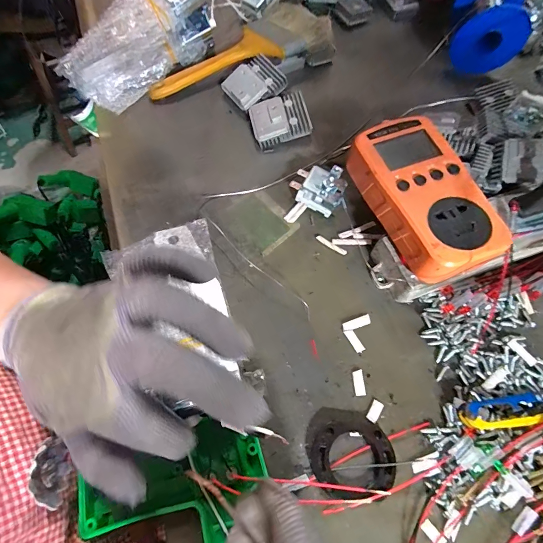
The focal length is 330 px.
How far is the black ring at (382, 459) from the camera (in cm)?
23.4
